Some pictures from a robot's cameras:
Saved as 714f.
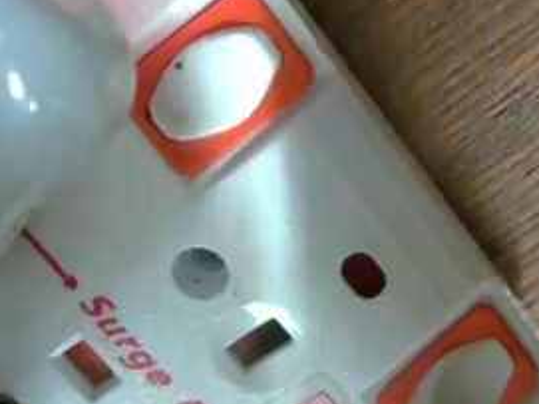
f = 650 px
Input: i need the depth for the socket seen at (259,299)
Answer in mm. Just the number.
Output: 85
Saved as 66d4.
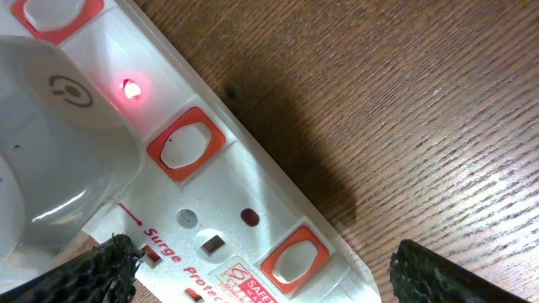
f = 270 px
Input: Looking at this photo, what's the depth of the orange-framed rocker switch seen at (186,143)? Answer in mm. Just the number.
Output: 87
